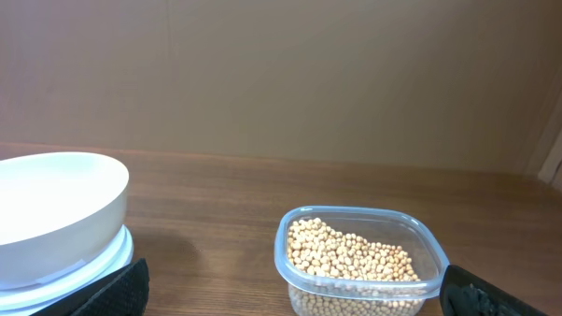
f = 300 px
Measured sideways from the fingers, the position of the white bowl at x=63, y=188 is 27.0 centimetres to the left.
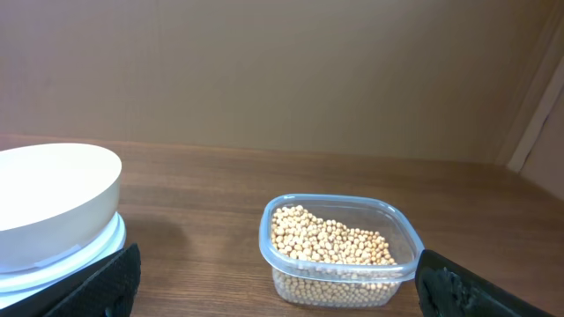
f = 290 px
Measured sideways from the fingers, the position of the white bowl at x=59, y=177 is 27.0 centimetres to the left.
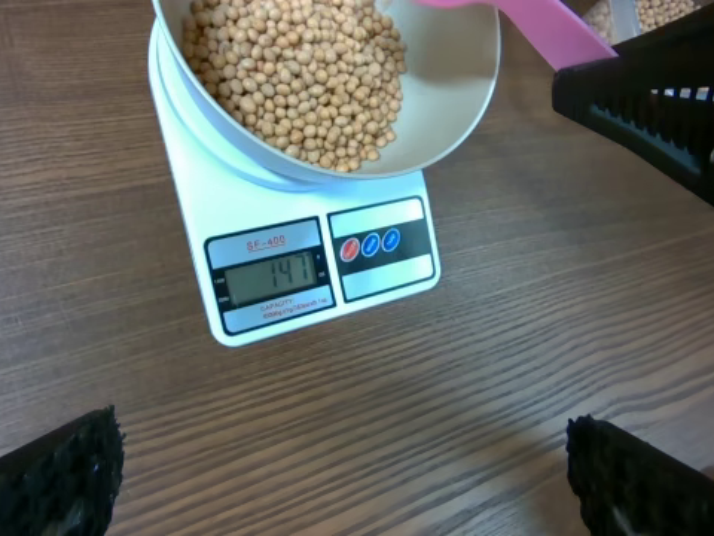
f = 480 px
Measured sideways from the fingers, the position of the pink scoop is 7.9 centimetres to the right.
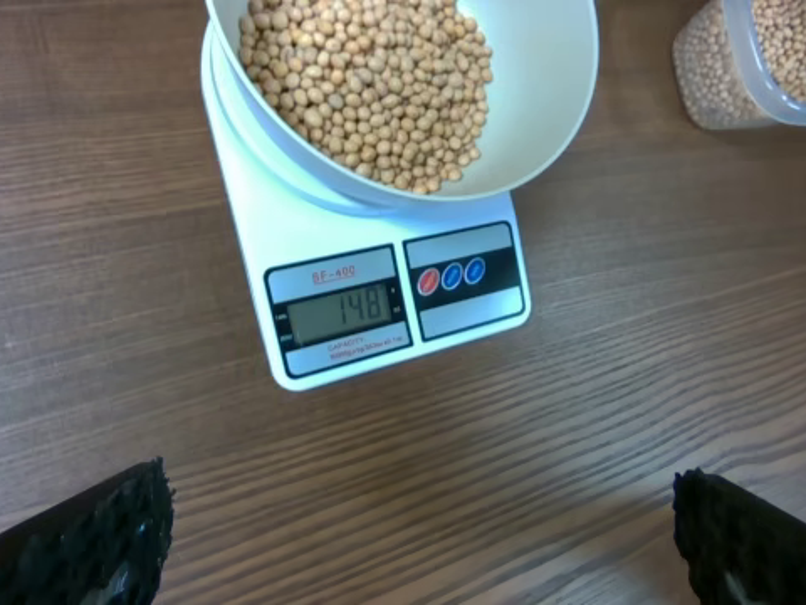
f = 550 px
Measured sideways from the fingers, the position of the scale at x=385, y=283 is 2.7 centimetres to the left.
